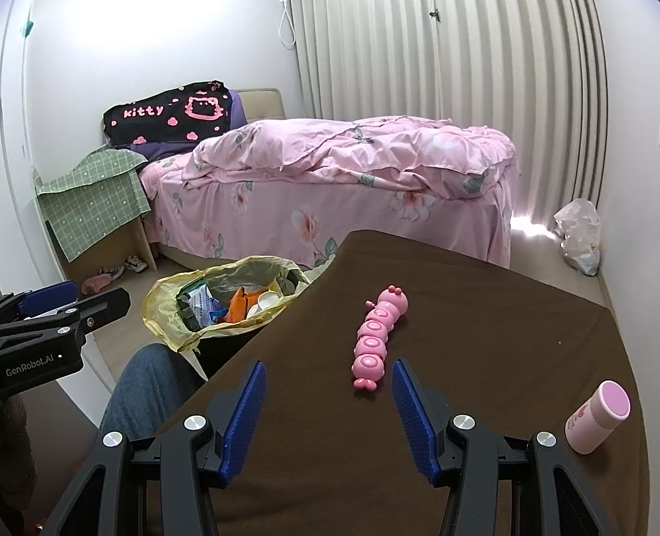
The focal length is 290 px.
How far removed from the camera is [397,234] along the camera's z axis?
66.3 centimetres

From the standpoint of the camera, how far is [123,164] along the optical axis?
4.126ft

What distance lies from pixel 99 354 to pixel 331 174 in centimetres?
118.7

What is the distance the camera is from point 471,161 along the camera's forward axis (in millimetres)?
467

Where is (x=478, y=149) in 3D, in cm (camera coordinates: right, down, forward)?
(28.9, -23.8, 49.2)

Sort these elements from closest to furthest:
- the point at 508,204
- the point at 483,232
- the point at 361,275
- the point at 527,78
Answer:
1. the point at 361,275
2. the point at 483,232
3. the point at 508,204
4. the point at 527,78

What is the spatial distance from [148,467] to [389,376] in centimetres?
25.9

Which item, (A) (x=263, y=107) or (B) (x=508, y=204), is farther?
(A) (x=263, y=107)

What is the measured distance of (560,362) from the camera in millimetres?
282

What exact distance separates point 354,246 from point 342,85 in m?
2.45

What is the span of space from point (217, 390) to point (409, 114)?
8.161 ft

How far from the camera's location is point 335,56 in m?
2.21

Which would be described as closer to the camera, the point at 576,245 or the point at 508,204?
the point at 508,204

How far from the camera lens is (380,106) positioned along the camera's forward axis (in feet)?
7.40

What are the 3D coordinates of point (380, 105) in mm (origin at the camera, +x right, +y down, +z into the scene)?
(433, -1419, 2253)

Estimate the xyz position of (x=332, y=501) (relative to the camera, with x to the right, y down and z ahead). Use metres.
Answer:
(0.002, 0.177, 0.172)

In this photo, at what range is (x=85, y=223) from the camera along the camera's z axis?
1.17 m

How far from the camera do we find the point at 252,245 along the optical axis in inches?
40.44

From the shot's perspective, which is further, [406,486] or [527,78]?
[527,78]

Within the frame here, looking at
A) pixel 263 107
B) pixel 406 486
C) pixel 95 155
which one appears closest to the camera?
pixel 406 486

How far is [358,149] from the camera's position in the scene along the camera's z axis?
70.5cm

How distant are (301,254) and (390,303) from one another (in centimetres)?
57.2

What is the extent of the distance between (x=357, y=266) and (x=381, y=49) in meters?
2.44
